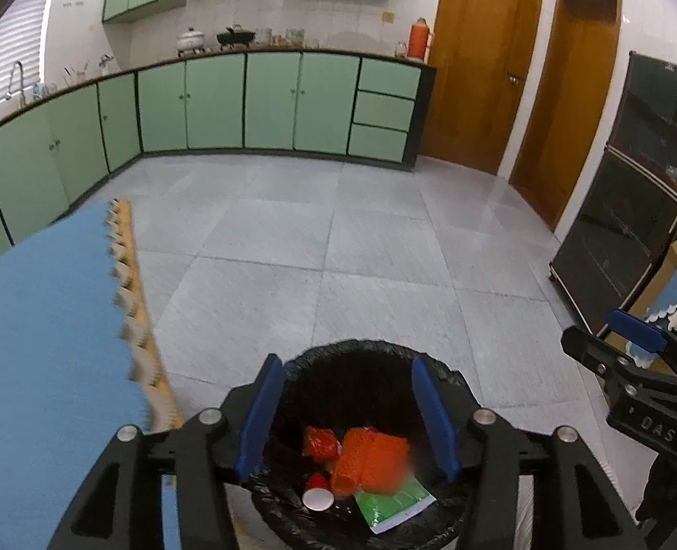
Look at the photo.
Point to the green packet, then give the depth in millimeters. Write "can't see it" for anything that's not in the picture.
(394, 500), 356 millimeters
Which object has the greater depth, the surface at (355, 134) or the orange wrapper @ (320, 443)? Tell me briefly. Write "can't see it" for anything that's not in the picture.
Probably the surface at (355, 134).
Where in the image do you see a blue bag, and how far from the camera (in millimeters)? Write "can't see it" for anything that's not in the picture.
can't see it
